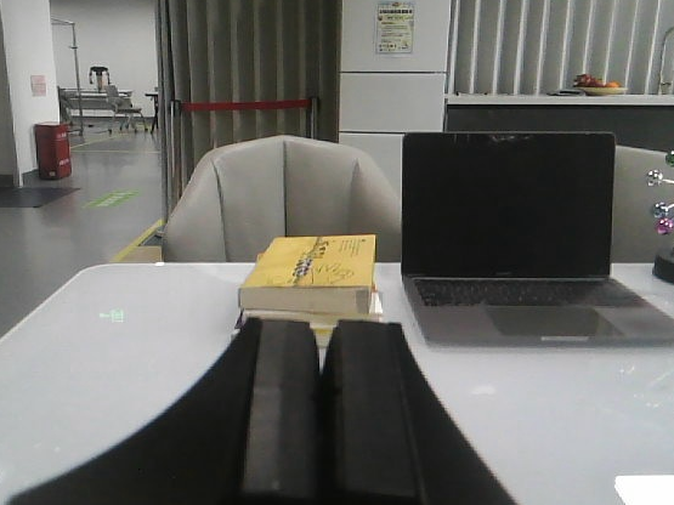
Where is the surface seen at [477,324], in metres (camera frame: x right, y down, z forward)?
(0.163, 0.083, 0.697)

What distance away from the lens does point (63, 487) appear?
6.5 centimetres

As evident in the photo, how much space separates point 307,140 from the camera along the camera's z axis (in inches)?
49.89

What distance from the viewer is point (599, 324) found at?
0.704 metres

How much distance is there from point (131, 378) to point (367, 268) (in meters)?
0.281

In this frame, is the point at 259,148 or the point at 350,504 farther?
the point at 259,148

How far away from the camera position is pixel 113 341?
0.669 metres

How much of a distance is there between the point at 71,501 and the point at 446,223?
2.670ft

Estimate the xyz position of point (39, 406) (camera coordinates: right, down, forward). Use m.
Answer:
(-0.268, 0.138, 0.541)

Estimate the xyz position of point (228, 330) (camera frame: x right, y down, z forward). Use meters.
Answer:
(-0.127, 0.092, 0.700)

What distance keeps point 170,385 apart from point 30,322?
0.253 meters

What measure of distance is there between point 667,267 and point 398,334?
2.958ft

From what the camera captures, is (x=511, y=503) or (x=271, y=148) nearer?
(x=511, y=503)

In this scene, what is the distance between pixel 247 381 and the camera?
0.313 ft

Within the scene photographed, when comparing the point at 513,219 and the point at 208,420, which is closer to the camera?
the point at 208,420

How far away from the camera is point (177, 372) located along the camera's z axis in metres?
0.603

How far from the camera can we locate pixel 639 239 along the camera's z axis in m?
1.106

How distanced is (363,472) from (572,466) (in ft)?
1.477

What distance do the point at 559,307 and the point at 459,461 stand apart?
72.3 cm

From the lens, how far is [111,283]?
849 millimetres

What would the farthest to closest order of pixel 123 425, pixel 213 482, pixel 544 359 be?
pixel 544 359 → pixel 123 425 → pixel 213 482

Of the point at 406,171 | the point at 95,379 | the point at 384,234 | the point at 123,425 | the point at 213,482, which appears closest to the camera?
the point at 213,482

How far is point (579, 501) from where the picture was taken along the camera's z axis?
429 millimetres
